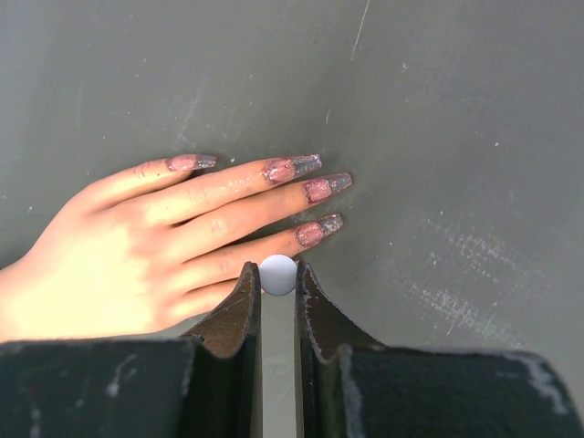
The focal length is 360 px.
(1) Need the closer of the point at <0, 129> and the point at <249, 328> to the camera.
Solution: the point at <249, 328>
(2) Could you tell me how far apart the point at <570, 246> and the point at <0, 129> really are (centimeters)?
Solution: ~32.6cm
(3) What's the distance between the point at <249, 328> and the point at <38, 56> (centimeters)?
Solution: ~23.3cm
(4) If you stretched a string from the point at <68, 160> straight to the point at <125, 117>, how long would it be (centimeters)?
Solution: ~4.8cm
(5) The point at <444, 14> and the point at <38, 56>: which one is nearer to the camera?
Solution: the point at <444, 14>
